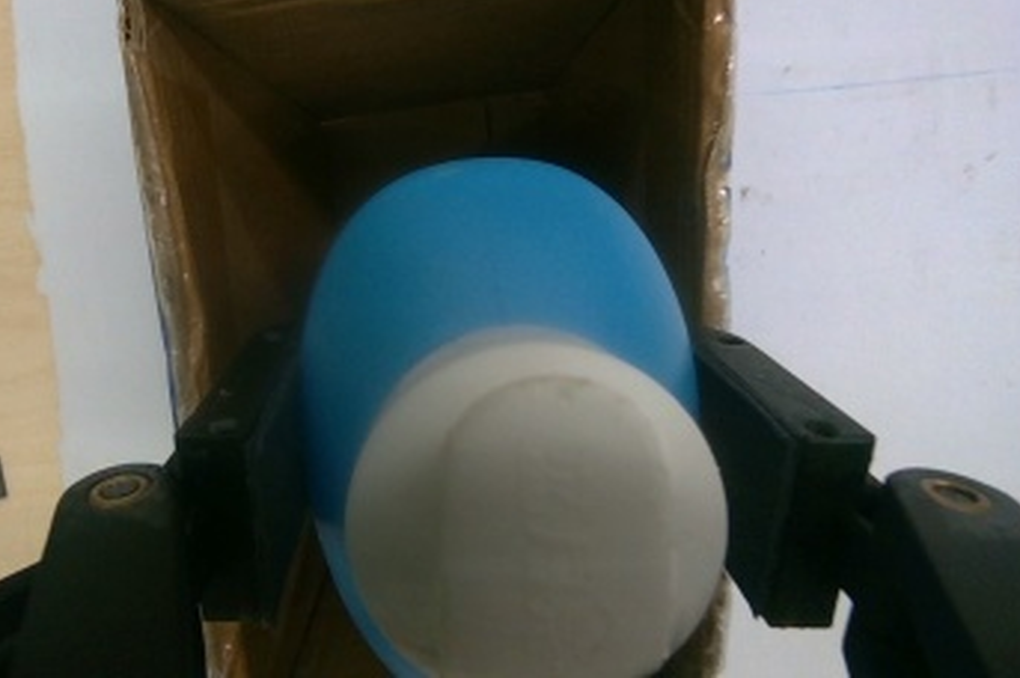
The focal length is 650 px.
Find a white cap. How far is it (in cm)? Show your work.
Location: (536, 512)
Edges: (349, 505), (724, 505)
Apparent span = 724 - 349 = 375 px
Real span ~ 3.8 cm
Distance from the camera = focal length * real span / apparent span = 650 * 3.8 / 375 = 6.6 cm
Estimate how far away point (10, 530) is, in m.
0.32
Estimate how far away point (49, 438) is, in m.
0.31
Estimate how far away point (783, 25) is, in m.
0.28
